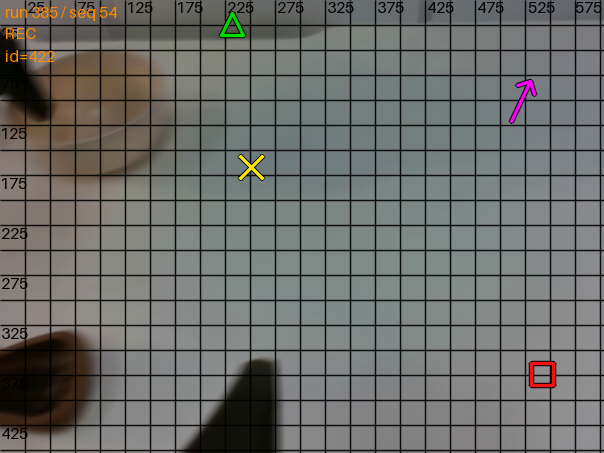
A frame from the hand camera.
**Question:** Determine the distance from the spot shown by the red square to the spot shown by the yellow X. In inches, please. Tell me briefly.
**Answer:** Straight line: 12.7 inches.

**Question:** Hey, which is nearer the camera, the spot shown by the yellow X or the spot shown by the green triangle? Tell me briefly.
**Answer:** The spot shown by the yellow X, by the look of it.

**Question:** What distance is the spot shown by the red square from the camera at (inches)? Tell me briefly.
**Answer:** 16.3 inches or so.

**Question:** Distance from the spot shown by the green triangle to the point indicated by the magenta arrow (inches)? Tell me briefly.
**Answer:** Somewhere around 14.7 inches.

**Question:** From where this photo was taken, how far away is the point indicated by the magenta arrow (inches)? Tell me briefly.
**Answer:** I'd estimate 25.1 inches.

